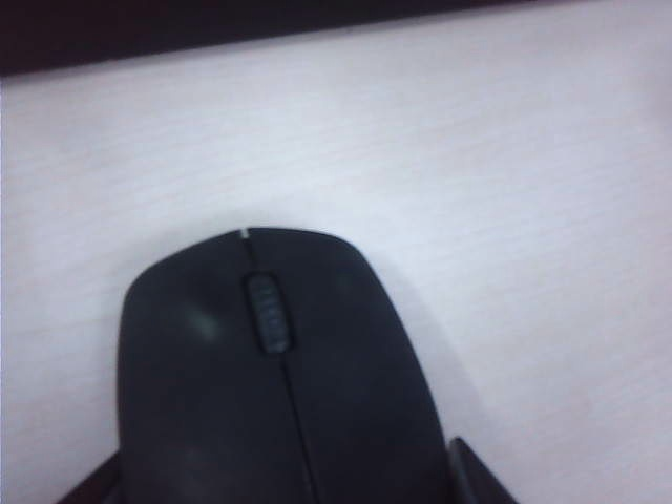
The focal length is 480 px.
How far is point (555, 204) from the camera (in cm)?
15.8
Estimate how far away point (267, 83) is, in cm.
14.7
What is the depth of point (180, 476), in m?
0.081
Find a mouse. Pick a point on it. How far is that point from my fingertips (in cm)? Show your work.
Where the fingertips would meet: at (298, 444), depth ≈ 9.5 cm
Mouse: at (271, 385), depth ≈ 8.7 cm
Ahead = object depth - fingertip depth = 8.7 - 9.5 = -0.8 cm
Right of the fingertips ≈ -0.4 cm
Down from the fingertips ≈ -1.4 cm
Total distance = √(ahead² + right² + down²) = √((-0.8)² + (-0.4)² + (-1.4)²) = 1.7 cm
